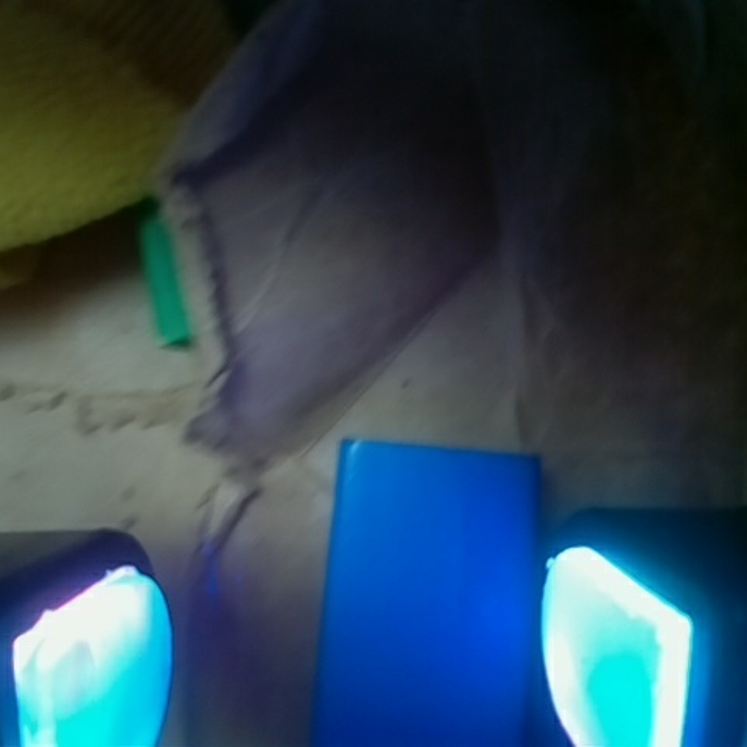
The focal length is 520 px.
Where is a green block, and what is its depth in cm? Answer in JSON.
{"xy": [165, 282], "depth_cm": 8.4}
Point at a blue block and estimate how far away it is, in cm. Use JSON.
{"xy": [427, 598], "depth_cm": 7.3}
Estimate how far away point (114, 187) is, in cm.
8.4
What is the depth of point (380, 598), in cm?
7.3
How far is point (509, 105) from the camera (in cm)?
9.1
